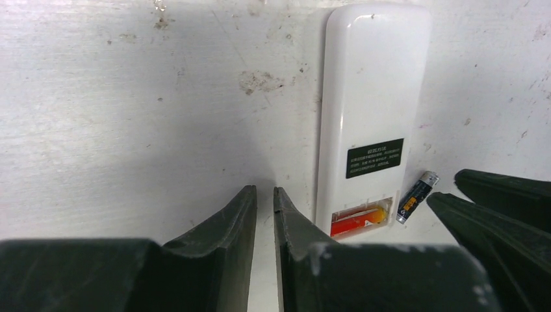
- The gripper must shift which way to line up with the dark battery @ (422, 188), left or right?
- The answer is right.
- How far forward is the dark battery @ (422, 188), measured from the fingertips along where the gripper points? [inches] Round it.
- Still 1 inch.
